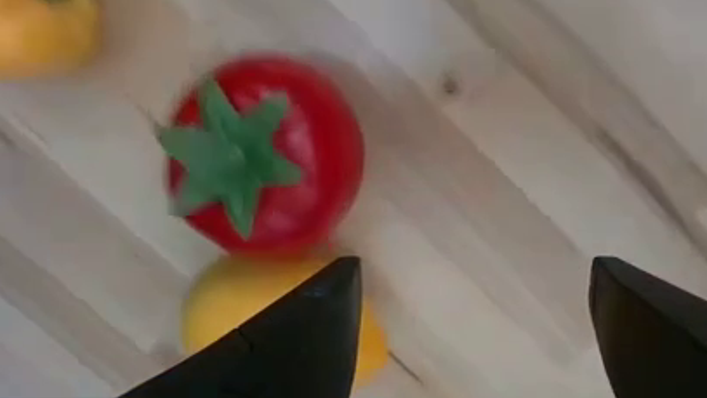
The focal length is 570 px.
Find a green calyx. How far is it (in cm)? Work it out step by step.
Pixel: (224, 152)
Endpoints: (214, 81), (248, 237)
Apparent size = sqrt((248 - 214)^2 + (237 - 81)^2) = 160 px
Real size ≈ 5.1 cm
Depth = focal length * real size / apparent size = 570 * 5.1 / 160 = 18.2 cm
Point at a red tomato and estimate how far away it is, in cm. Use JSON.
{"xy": [303, 209], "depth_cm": 18.3}
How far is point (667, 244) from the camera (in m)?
0.241
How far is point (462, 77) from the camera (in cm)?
22.8
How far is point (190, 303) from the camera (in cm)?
21.4
